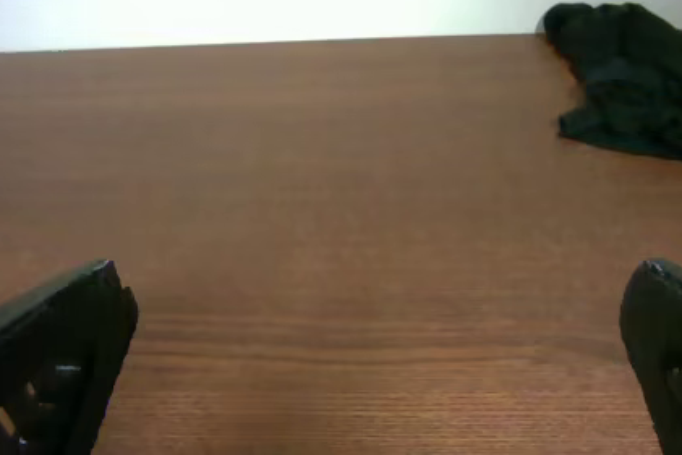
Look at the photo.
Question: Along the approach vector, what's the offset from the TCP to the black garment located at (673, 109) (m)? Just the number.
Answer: 0.345

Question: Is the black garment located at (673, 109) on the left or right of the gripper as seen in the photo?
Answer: right

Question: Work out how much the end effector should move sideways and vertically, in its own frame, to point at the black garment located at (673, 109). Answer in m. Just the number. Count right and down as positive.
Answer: (0.247, 0.070)

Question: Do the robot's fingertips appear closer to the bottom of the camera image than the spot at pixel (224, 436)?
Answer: no

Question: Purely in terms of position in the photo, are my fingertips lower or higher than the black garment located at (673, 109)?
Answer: lower

